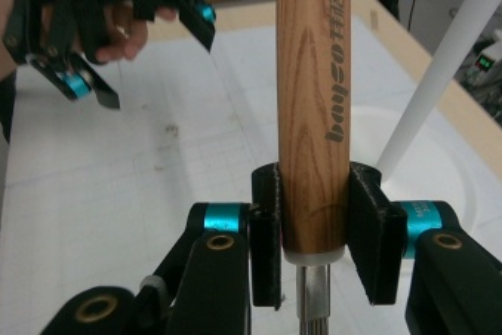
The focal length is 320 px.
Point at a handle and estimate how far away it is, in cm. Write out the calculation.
Pixel: (313, 20)
Edge pixels: (279, 132), (348, 132)
Apparent size = 348 - 279 = 69 px
Actual size: about 1.8 cm
Distance = focal length * actual size / apparent size = 320 * 1.8 / 69 = 8.3 cm
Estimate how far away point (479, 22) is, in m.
0.199
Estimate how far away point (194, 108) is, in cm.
39.3
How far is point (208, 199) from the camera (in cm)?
32.4
